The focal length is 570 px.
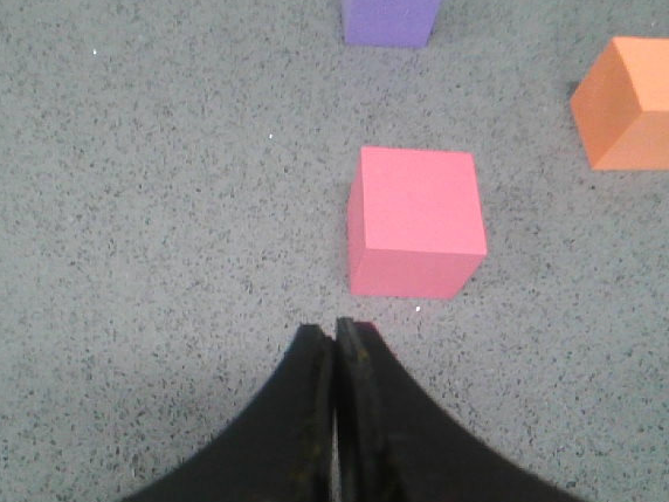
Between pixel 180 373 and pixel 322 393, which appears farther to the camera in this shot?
pixel 180 373

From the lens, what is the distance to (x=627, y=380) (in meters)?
0.320

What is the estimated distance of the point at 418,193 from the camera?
0.942ft

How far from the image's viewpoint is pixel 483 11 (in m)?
0.447

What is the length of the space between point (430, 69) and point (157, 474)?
0.312 m

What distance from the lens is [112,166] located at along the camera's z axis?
1.129ft

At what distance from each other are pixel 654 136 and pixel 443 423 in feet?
1.131

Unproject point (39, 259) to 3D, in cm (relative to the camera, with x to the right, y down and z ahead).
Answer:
(-16.0, 0.4, 31.3)

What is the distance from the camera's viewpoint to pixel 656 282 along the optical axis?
13.80 inches

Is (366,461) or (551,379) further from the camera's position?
(551,379)

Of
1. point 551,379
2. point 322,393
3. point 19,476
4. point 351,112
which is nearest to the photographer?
point 322,393

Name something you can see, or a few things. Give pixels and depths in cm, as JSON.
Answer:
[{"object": "red-pink cube", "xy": [415, 220], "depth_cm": 28.0}, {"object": "purple cube", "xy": [393, 9], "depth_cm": 39.0}, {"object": "orange cube", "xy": [643, 102], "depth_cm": 33.6}]

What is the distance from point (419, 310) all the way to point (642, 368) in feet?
0.417

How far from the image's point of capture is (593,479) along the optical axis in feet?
0.963

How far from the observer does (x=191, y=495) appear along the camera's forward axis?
0.200 ft

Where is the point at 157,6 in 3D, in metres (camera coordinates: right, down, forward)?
(-0.127, -0.176, 0.409)

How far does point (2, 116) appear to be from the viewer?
35.1cm

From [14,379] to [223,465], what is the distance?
261 mm
